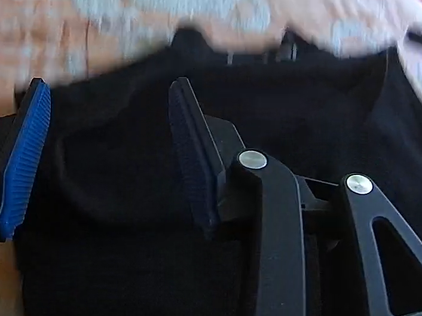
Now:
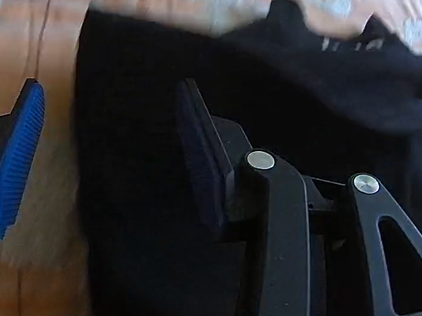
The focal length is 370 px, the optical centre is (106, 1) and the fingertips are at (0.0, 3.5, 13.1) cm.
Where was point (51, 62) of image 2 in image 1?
out of view
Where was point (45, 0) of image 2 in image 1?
out of view
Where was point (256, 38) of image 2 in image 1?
[158, 64]
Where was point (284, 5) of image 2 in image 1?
[185, 34]
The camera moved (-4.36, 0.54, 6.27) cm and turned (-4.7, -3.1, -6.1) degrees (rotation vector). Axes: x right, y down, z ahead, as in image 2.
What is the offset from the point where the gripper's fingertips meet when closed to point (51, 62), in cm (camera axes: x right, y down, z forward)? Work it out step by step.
In image 1: out of view, so can't triangulate
Depth by eye ~ 18.9 cm
Right of the camera = (x - centre x) * depth / focal length = (51 - 106) * 18.9 / 370 = -2.8 cm
Down from the camera = (y - centre y) * depth / focal length = (62 - 1) * 18.9 / 370 = 3.1 cm
Offset = (right, down, depth) - fingertips = (-2.8, 3.1, 18.9) - (0.0, 3.5, 13.1) = (-2.8, -0.4, 5.8) cm
Would closing now pinch that exact spot? no
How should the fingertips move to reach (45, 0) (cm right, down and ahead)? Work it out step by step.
In image 1: out of view, so can't triangulate
Depth by eye ~ 21.4 cm
Right of the camera = (x - centre x) * depth / focal length = (45 - 106) * 21.4 / 370 = -3.5 cm
Down from the camera = (y - centre y) * depth / focal length = (0 - 1) * 21.4 / 370 = -0.1 cm
Offset = (right, down, depth) - fingertips = (-3.5, -0.1, 21.4) - (0.0, 3.5, 13.1) = (-3.5, -3.6, 8.3) cm
Would closing now pinch that exact spot? no
